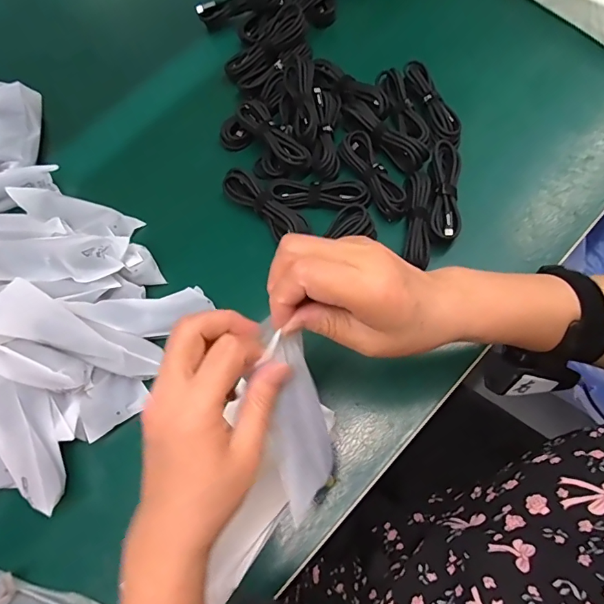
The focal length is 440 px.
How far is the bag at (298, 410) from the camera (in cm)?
29.0
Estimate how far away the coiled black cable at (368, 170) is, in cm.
46.1
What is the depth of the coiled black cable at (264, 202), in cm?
45.6
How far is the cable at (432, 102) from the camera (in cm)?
47.9
